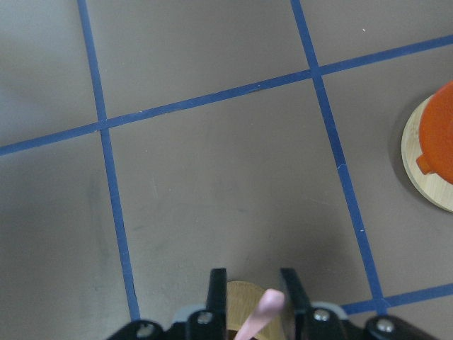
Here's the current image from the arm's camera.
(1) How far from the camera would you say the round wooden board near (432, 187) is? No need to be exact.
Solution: The depth of the round wooden board near (432, 187) is 306 mm.
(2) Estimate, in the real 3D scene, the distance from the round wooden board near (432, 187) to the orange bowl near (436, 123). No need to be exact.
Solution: The Euclidean distance from the round wooden board near (432, 187) to the orange bowl near (436, 123) measures 137 mm.
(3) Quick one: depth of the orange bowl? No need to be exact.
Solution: In camera coordinates, the orange bowl has a depth of 194 mm.
